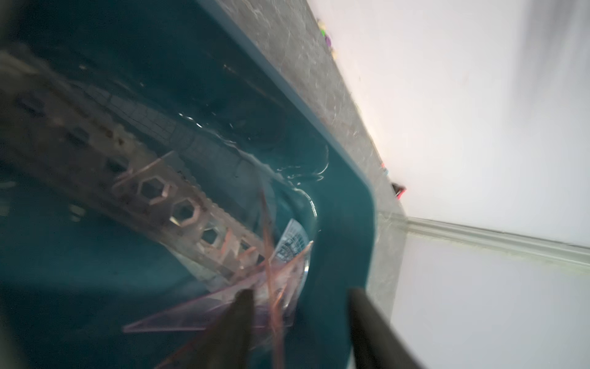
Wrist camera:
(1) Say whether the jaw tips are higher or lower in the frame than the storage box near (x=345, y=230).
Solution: lower
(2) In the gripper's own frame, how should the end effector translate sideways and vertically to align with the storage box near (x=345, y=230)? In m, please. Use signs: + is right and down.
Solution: [+0.047, +0.040]
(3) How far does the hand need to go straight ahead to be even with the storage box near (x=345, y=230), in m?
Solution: 0.094
